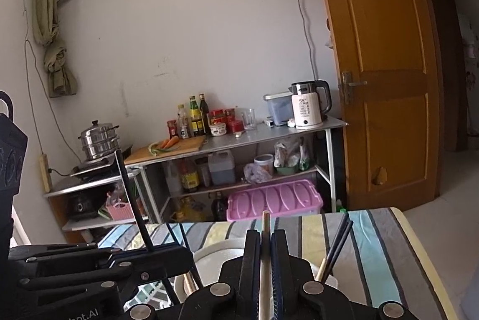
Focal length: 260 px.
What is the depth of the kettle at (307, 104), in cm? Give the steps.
Actual span ≈ 20.5 cm
Opposite edges: (292, 107), (331, 100)
Span in pixels = √((331 − 292)² + (107 − 100)²) = 40 px
Depth = focal length × actual span / span in pixels = 260 × 20.5 / 40 = 133.2 cm
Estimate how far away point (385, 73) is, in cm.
130.7
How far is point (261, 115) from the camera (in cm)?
166.4
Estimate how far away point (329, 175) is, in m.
1.487
